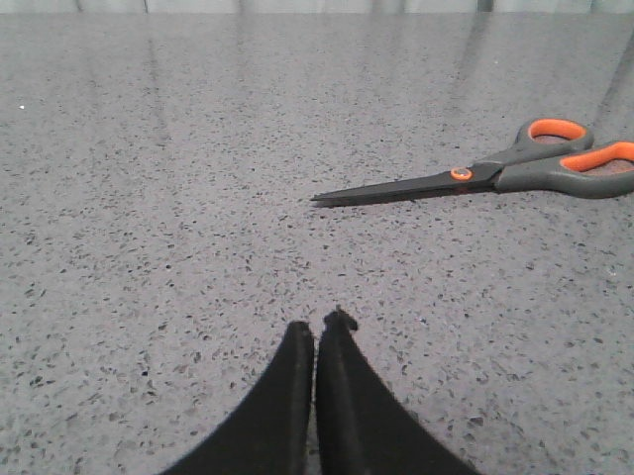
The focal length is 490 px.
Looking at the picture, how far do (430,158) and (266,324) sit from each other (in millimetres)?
159

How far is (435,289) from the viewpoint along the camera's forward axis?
198mm

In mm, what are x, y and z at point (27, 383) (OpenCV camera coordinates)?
(-93, 53, 157)

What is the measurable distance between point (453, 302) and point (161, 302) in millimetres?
113

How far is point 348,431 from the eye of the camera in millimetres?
71

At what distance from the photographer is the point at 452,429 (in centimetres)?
14.8

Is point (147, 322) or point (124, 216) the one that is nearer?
point (147, 322)

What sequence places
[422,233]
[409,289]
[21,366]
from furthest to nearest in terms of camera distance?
[422,233] → [409,289] → [21,366]

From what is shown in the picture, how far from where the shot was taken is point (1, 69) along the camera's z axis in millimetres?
396

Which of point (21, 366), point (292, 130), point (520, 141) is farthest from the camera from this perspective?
point (292, 130)

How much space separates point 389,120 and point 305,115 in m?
0.058

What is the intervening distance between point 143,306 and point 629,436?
0.168 m

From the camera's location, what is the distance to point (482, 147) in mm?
306

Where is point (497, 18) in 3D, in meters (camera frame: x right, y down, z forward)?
(0.212, -0.235, 0.581)

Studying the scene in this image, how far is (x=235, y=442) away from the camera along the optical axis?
67 mm

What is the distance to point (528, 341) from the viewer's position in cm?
17.7

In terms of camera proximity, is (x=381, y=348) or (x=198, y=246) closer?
(x=381, y=348)

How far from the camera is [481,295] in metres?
0.196

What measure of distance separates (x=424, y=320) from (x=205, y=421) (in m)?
0.085

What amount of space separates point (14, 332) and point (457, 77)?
36.2cm

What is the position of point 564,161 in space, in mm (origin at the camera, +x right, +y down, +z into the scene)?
(135, -31, 270)

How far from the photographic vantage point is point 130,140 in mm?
300

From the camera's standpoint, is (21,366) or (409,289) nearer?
(21,366)
